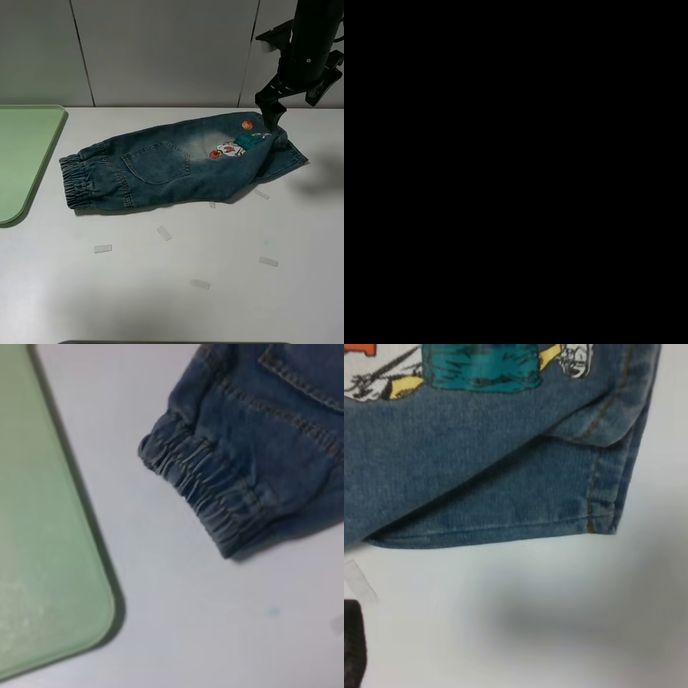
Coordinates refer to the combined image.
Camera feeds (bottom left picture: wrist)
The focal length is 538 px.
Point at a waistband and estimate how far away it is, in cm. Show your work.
Pixel: (214, 487)
Edges: (155, 426), (254, 541)
Apparent size = sqrt((254 - 155)^2 + (541 - 426)^2) = 152 px
Real size ≈ 11.1 cm
Distance = focal length * real size / apparent size = 538 * 11.1 / 152 = 39.3 cm
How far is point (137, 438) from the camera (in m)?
0.462
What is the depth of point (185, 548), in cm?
43.9
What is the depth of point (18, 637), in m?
0.439
